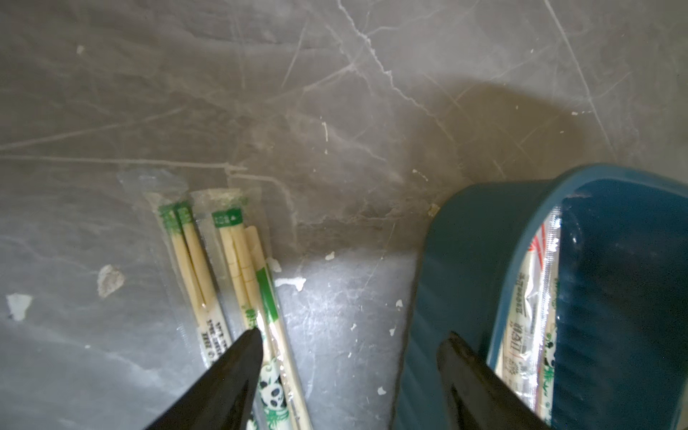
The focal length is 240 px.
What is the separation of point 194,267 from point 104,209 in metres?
0.040

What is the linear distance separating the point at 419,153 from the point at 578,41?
147 millimetres

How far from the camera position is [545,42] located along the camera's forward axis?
0.516 ft

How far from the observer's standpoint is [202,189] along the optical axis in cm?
10.8

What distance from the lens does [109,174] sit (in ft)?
0.317

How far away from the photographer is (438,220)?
141 mm

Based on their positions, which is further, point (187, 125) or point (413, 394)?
point (413, 394)

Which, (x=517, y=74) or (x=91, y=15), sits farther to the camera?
(x=517, y=74)

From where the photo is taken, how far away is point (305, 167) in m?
0.120

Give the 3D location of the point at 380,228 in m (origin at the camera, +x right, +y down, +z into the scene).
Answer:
(0.021, 0.010, 0.138)

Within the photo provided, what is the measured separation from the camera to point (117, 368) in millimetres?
106

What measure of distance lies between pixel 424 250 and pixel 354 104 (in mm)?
88

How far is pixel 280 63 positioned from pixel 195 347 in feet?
0.434

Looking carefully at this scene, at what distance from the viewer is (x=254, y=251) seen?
0.374 ft

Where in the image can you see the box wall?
[465, 260]

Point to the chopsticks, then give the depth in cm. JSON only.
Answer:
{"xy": [242, 260], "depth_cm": 11.2}

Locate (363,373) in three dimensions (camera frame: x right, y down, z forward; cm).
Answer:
(1.2, 9.4, 14.7)

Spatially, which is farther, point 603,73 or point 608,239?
point 603,73

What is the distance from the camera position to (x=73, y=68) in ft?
0.293
